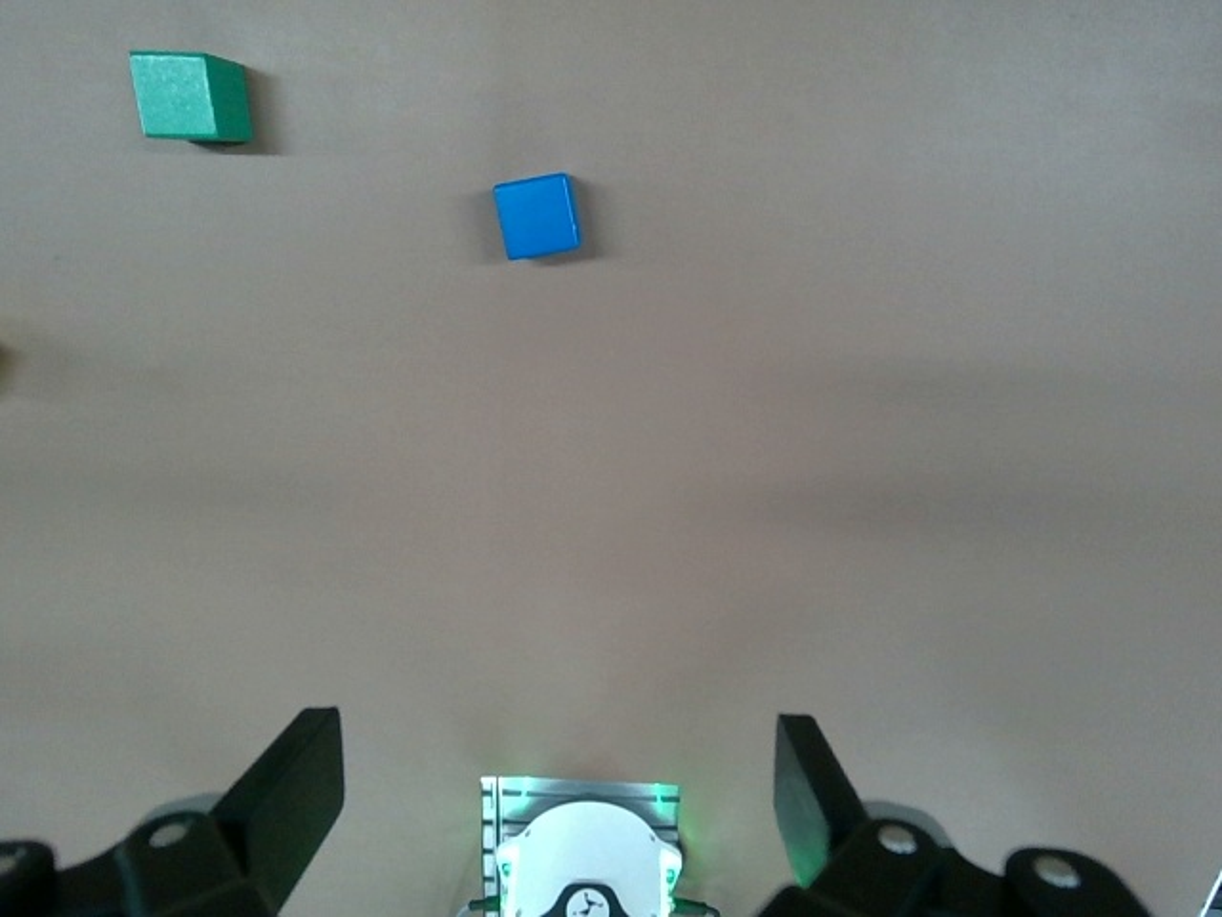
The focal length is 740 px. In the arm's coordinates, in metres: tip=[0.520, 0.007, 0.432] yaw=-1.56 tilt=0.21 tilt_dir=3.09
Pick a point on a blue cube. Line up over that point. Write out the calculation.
Blue cube: at (537, 209)
Spot straight below the gripper: (602, 356)
Error right in the picture: about -0.041 m
Error up in the picture: about 0.109 m
Picture right, in the arm's axes = (cos(yaw), sin(yaw)) = (cos(-1.56), sin(-1.56)) = (0.011, -1.000)
Picture up, in the arm's axes = (-sin(yaw), cos(yaw)) = (1.000, 0.011)
Move = error right * picture right + error up * picture up = -0.041 * (0.011, -1.000) + 0.109 * (1.000, 0.011) = (0.109, 0.042) m
Target = tip + move = (0.520, 0.007) + (0.109, 0.042) = (0.629, 0.049) m
Distance to move = sqrt(0.109^2 + 0.042^2) = 0.117 m
Lined up before moving (within 0.02 m)? 0.117 >= 0.02, so no
